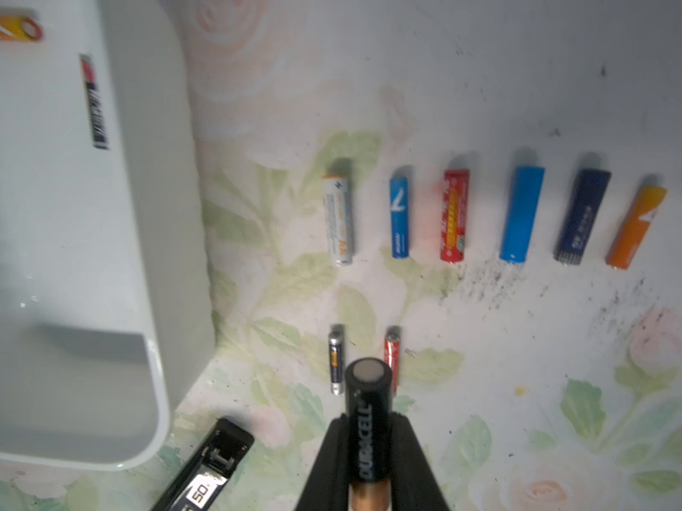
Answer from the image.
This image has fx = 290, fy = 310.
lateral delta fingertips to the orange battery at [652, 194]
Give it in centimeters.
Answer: Maybe 15.3 cm right.
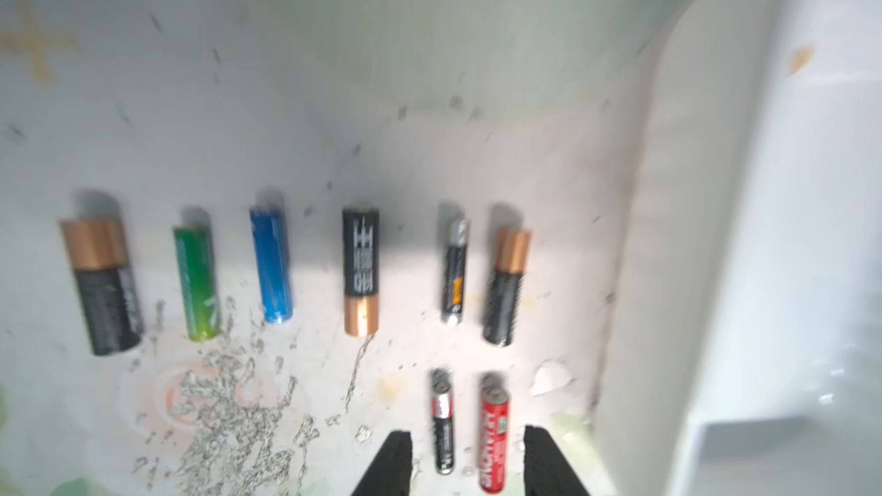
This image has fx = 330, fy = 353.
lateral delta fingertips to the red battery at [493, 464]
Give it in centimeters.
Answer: Maybe 1.2 cm right.
